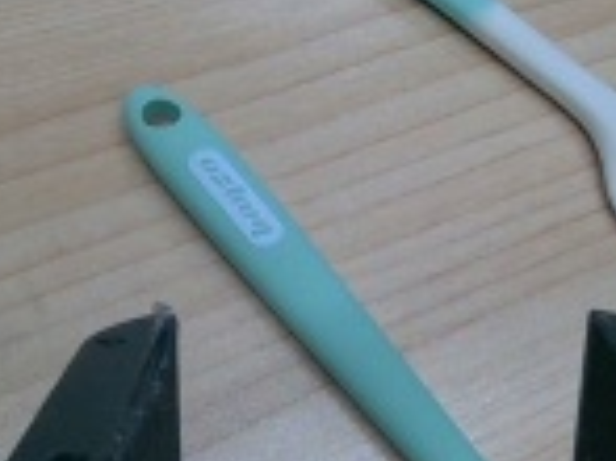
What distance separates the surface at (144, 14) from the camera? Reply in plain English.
Along the camera's viewing axis, the surface at (144, 14) is 20.3 cm out.

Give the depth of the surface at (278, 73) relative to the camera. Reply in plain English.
The camera's distance to the surface at (278, 73) comes out to 19.9 cm.

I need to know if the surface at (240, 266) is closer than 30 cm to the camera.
yes

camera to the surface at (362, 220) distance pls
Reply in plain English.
The surface at (362, 220) is at a depth of 18.1 cm.

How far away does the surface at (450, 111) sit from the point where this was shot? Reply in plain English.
The camera sees the surface at (450, 111) at a depth of 20.0 cm.

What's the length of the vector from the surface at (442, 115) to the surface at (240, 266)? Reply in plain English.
The vector from the surface at (442, 115) to the surface at (240, 266) has a length of 6.0 cm.

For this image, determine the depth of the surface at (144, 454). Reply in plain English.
The surface at (144, 454) appears at a camera distance of 8.4 cm.

